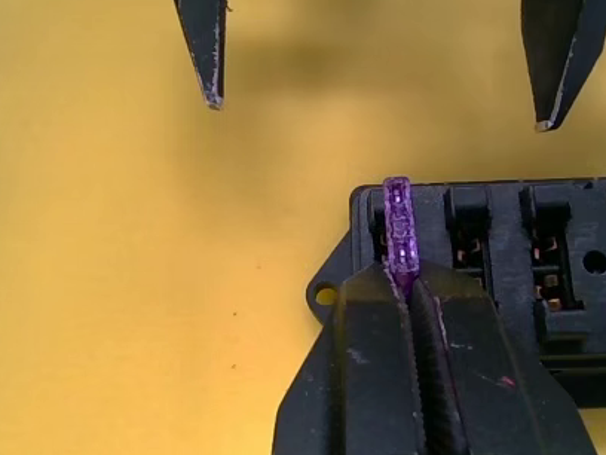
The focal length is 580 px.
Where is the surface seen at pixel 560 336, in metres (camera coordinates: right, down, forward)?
(0.048, 0.020, 0.103)

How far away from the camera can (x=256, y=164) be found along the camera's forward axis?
5.83 inches

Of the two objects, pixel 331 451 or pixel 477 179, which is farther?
pixel 477 179

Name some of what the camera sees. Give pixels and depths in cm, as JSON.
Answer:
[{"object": "purple fuse", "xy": [397, 225], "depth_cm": 10.7}]

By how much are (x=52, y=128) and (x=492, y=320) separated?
0.420 feet

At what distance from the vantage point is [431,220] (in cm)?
11.5

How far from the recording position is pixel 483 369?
66mm

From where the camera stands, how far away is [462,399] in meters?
0.06

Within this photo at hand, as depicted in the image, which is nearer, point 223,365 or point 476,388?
point 476,388

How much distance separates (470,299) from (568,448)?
0.080 ft

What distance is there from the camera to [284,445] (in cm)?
6.3

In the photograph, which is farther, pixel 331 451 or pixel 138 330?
pixel 138 330

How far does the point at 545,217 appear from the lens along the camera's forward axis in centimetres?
11.1

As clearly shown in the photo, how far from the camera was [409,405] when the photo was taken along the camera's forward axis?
62mm

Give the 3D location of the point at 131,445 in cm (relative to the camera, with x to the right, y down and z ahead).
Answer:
(-3.6, 4.6, 12.5)

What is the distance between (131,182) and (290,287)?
4.9 centimetres

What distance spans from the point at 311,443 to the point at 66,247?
101mm

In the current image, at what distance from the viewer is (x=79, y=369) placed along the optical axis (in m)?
0.13
